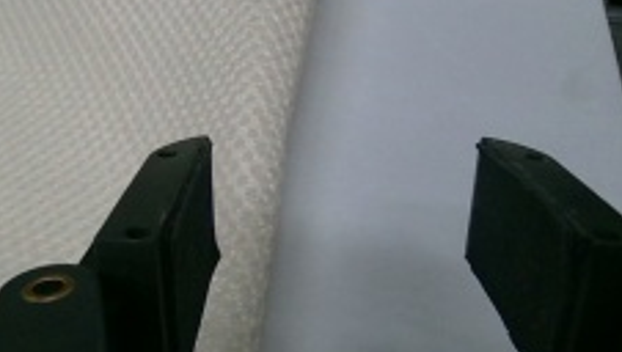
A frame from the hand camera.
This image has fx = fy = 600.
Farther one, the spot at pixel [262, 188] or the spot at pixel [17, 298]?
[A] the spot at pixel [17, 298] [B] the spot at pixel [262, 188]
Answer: B
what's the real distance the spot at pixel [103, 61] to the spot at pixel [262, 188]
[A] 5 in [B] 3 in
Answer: B
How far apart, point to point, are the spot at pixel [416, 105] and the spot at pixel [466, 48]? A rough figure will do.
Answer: 1 in
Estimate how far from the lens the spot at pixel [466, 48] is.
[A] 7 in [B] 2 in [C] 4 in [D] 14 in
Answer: A
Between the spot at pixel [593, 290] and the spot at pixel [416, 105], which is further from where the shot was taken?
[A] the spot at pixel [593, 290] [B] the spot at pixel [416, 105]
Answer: B
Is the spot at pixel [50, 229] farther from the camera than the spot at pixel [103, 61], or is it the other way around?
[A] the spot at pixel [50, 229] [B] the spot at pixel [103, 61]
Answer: B
